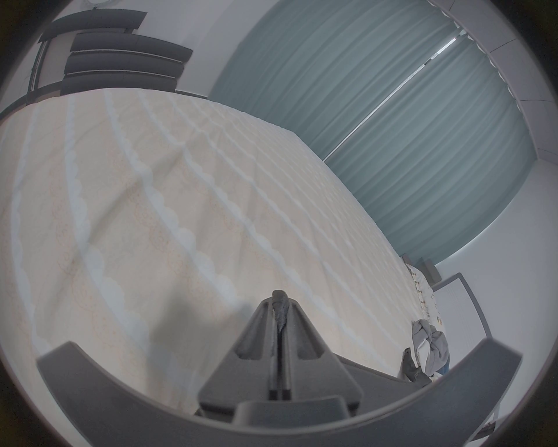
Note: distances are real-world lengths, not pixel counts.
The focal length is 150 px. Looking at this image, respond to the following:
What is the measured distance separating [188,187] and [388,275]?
2.217 feet

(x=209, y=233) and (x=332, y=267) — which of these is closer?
(x=209, y=233)

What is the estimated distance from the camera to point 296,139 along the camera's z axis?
89.6cm

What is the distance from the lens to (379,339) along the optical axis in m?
0.224

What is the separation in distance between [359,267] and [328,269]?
15.4 cm

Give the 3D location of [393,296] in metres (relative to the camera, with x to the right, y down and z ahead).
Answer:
(0.397, 0.251, 0.408)

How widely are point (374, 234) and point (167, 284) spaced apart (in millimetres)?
881

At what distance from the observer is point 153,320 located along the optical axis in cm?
7.6

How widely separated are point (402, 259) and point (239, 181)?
180.9 centimetres

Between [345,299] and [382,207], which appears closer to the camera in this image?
[345,299]

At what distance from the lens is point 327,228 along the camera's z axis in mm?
345

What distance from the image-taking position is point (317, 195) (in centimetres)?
44.1

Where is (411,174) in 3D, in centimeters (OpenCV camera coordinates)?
(118.1, -43.5, 102.3)

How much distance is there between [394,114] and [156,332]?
5.421ft

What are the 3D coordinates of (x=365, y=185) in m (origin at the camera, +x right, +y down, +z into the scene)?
(0.806, -0.355, 1.252)

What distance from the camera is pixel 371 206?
1306mm

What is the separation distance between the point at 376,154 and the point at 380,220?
2.084 feet

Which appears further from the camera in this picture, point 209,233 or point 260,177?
point 260,177

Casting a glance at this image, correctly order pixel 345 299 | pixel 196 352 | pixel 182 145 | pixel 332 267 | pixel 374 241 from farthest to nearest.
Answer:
pixel 374 241, pixel 332 267, pixel 345 299, pixel 182 145, pixel 196 352

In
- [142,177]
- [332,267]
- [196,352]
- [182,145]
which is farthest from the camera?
[332,267]

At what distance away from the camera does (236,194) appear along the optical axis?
0.694 feet

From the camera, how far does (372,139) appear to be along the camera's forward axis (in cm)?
106.2

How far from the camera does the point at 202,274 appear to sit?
12.1 centimetres
